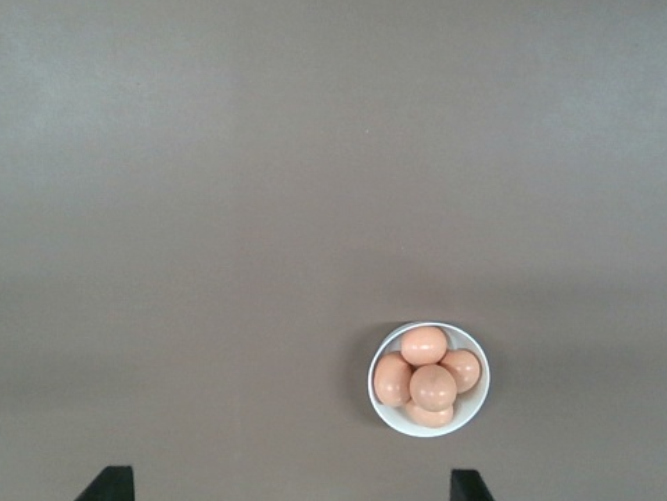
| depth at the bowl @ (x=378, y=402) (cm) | 52 |
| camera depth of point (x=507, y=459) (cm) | 57 |
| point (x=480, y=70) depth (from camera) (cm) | 51 |
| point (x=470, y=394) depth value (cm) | 53 |
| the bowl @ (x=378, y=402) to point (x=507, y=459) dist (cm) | 17 |
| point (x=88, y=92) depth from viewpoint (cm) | 51 |
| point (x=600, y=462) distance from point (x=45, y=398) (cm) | 60 |
